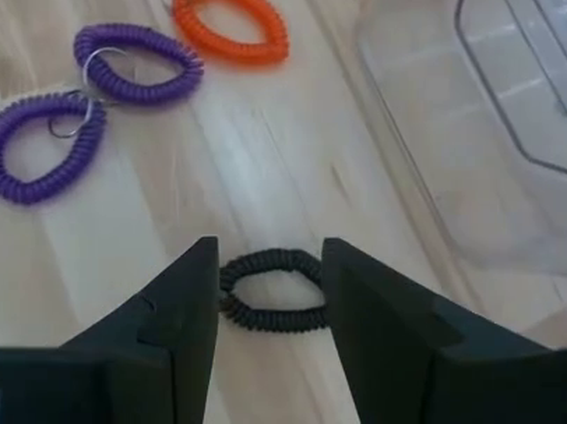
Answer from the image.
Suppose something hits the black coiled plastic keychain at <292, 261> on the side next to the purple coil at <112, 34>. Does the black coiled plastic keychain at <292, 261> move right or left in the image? right
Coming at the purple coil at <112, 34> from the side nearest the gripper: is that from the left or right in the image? right
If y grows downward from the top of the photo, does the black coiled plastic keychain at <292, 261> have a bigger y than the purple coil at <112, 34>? yes
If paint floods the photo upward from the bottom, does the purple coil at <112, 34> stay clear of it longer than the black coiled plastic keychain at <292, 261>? yes
